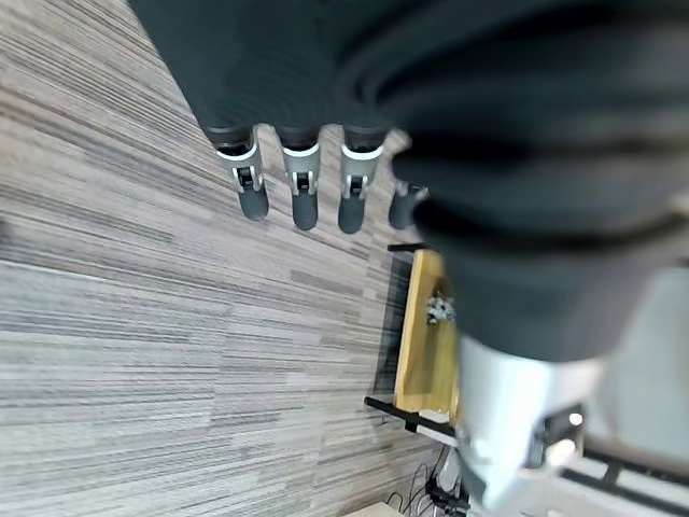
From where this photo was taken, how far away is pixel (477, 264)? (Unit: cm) 6.2 centimetres
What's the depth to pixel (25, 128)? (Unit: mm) 461 millimetres
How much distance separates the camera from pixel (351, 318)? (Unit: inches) 39.4 inches
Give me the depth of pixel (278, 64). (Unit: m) 0.060 metres
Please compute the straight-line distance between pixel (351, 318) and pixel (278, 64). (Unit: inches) 37.6 inches
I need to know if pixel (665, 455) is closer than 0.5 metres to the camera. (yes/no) no
